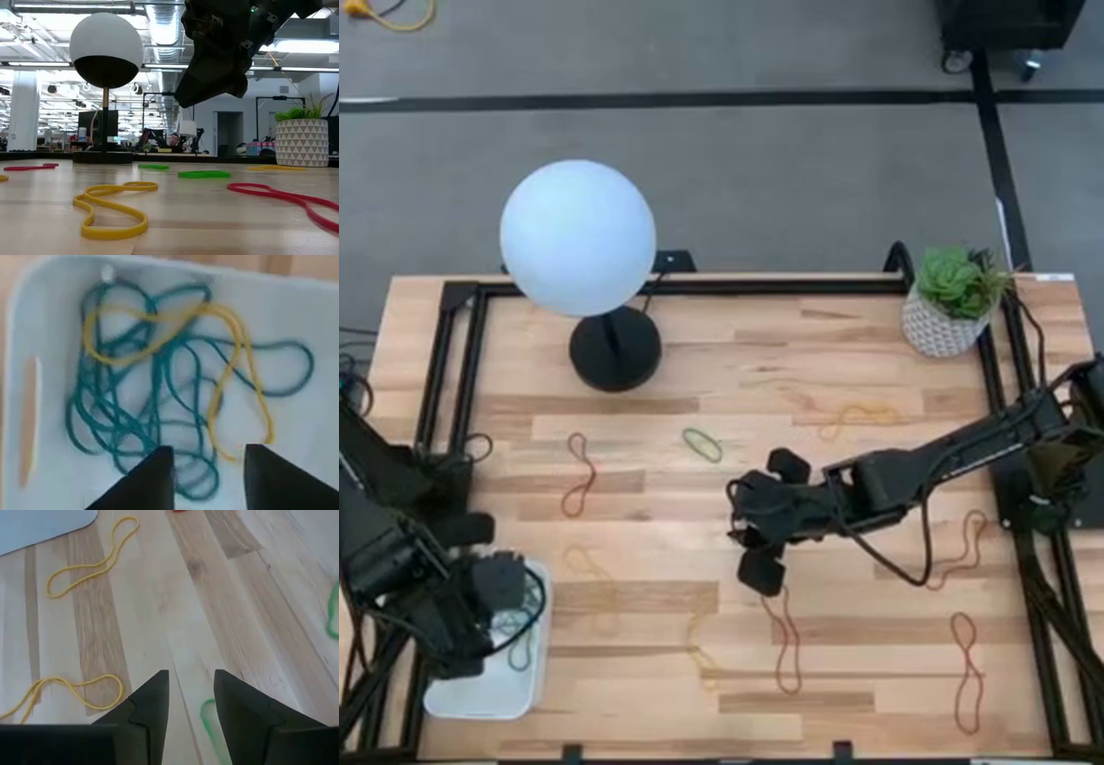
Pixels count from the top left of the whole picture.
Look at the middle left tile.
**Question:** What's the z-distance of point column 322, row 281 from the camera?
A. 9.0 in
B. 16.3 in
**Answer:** A.

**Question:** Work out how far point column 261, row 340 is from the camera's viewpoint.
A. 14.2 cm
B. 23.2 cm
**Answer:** B.

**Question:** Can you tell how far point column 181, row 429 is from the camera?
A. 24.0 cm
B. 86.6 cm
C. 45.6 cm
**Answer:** A.

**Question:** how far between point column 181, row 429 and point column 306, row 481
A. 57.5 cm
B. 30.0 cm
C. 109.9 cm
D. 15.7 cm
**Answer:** D.

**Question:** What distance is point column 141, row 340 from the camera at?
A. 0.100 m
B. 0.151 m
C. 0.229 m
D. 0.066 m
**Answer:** C.

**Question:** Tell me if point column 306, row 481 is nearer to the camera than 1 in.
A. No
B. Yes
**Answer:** A.

